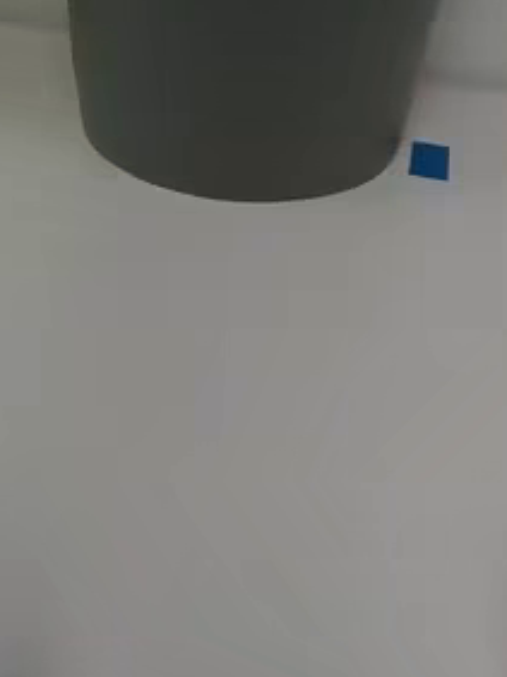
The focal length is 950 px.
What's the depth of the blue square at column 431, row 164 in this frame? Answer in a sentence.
The camera sees the blue square at column 431, row 164 at a depth of 17.5 inches.

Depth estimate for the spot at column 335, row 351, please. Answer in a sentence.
The range from the camera to the spot at column 335, row 351 is 12.9 inches.

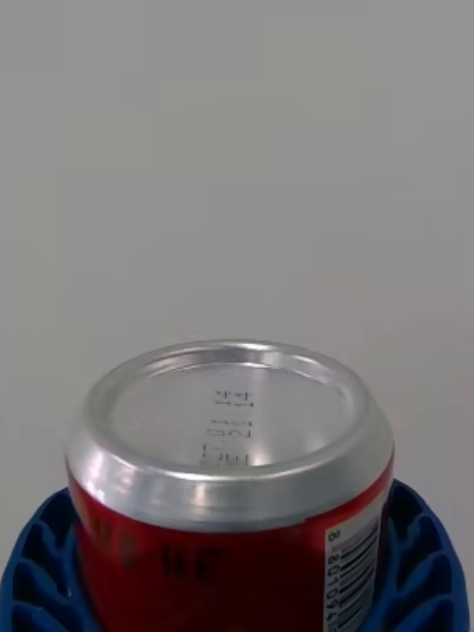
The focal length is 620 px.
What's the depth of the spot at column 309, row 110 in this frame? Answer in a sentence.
The camera sees the spot at column 309, row 110 at a depth of 10.2 inches.

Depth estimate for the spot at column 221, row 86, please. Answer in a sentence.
The range from the camera to the spot at column 221, row 86 is 10.2 inches.

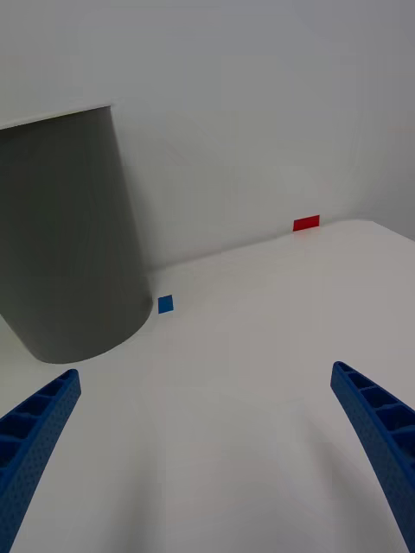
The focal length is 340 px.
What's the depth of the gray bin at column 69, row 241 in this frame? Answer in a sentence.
The camera sees the gray bin at column 69, row 241 at a depth of 11.6 inches.

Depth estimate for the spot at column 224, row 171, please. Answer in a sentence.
The range from the camera to the spot at column 224, row 171 is 18.5 inches.

